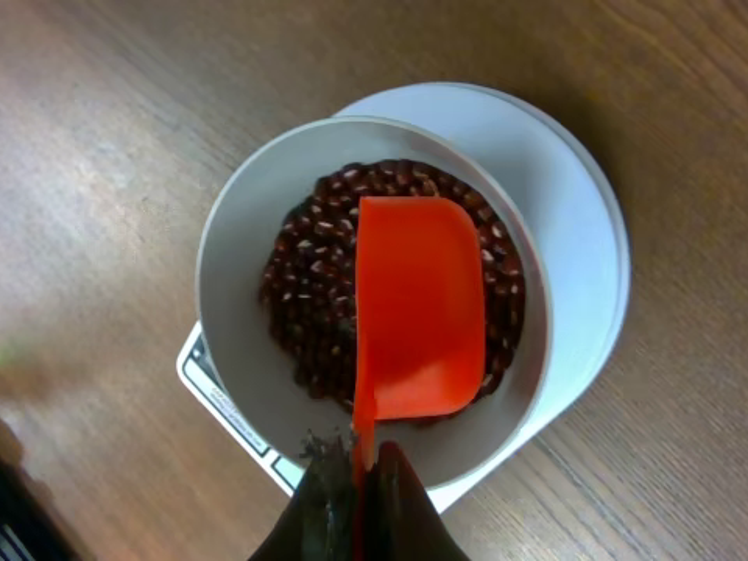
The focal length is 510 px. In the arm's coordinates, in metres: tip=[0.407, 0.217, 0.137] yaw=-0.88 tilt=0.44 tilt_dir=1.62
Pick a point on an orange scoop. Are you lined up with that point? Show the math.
Orange scoop: at (419, 304)
Going straight down, the gripper lands at: (483, 306)
Error right in the picture ≈ 0.002 m
Error up in the picture ≈ 0.027 m
Picture right, in the arm's axes = (cos(yaw), sin(yaw)) = (cos(-0.88), sin(-0.88)) = (0.637, -0.771)
Picture up, in the arm's axes = (-sin(yaw), cos(yaw)) = (0.771, 0.637)
Move = error right × picture right + error up × picture up = 0.002 × (0.637, -0.771) + 0.027 × (0.771, 0.637) = (0.022, 0.016) m
New position = tip + move = (0.407, 0.217) + (0.022, 0.016) = (0.429, 0.233) m
Length of the move = √(0.022² + 0.016²) = 0.027 m
Lined up (within 0.02 m)? 0.027 ≥ 0.02, so no
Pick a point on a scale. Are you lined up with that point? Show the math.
Scale: at (585, 251)
Going straight down, the gripper lands at: (483, 306)
Error right in the picture ≈ 0.039 m
Error up in the picture ≈ 0.031 m
Picture right, in the arm's axes = (cos(yaw), sin(yaw)) = (cos(-0.88), sin(-0.88)) = (0.637, -0.771)
Picture up, in the arm's axes = (-sin(yaw), cos(yaw)) = (0.771, 0.637)
Move = error right × picture right + error up × picture up = 0.039 × (0.637, -0.771) + 0.031 × (0.771, 0.637) = (0.049, -0.010) m
New position = tip + move = (0.407, 0.217) + (0.049, -0.010) = (0.456, 0.207) m
Length of the move = √(0.049² + (-0.010)²) = 0.050 m
Lined up (within 0.02 m)? 0.050 ≥ 0.02, so no
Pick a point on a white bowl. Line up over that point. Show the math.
White bowl: at (237, 234)
Going straight down, the gripper lands at: (483, 306)
Error right in the picture ≈ -0.080 m
Error up in the picture ≈ 0.035 m
Picture right, in the arm's axes = (cos(yaw), sin(yaw)) = (cos(-0.88), sin(-0.88)) = (0.637, -0.771)
Picture up, in the arm's axes = (-sin(yaw), cos(yaw)) = (0.771, 0.637)
Move = error right × picture right + error up × picture up = -0.080 × (0.637, -0.771) + 0.035 × (0.771, 0.637) = (-0.024, 0.084) m
New position = tip + move = (0.407, 0.217) + (-0.024, 0.084) = (0.383, 0.301) m
Length of the move = √((-0.024)² + 0.084²) = 0.087 m
Lined up before the move (within 0.02 m)? 0.087 ≥ 0.02, so no
